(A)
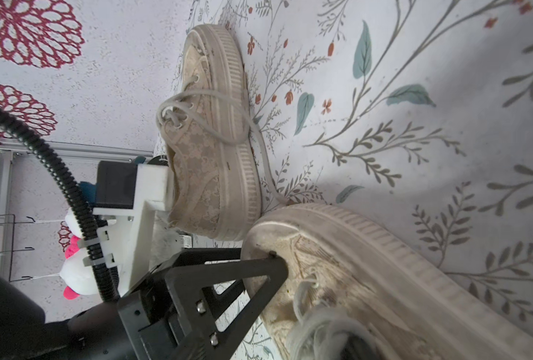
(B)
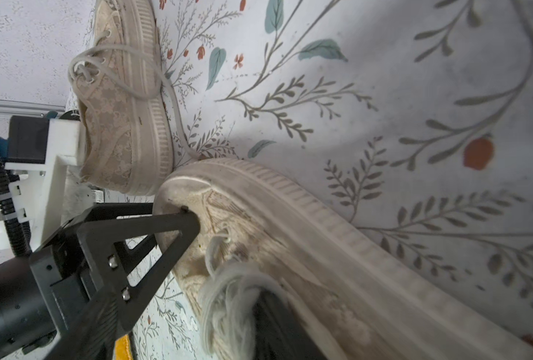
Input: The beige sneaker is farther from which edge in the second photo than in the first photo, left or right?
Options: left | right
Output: right
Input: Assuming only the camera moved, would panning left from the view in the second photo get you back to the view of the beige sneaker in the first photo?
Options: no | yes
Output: yes
